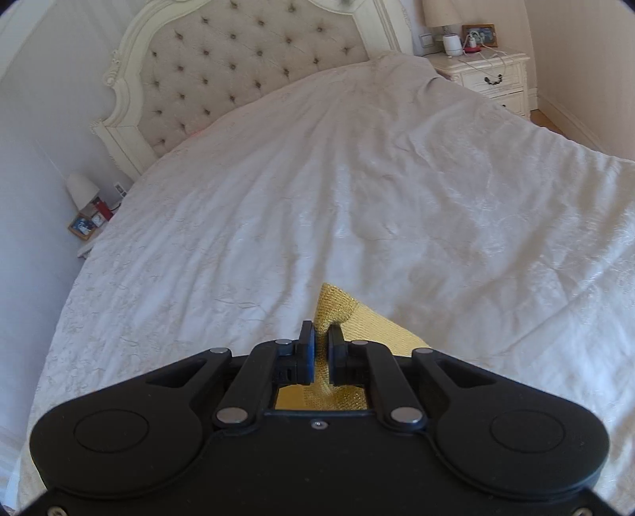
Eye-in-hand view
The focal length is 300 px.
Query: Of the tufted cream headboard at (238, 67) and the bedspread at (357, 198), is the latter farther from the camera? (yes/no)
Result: No
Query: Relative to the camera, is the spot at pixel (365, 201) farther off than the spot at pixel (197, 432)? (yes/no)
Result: Yes
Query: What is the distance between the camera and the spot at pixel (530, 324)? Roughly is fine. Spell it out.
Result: Twenty-three centimetres
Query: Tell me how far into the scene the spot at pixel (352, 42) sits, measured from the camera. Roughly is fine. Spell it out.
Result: One hundred twenty-three centimetres
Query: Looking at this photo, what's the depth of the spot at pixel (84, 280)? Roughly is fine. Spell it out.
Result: Eighty-eight centimetres
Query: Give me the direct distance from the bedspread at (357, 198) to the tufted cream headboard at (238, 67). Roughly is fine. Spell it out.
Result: One hundred twenty-one centimetres
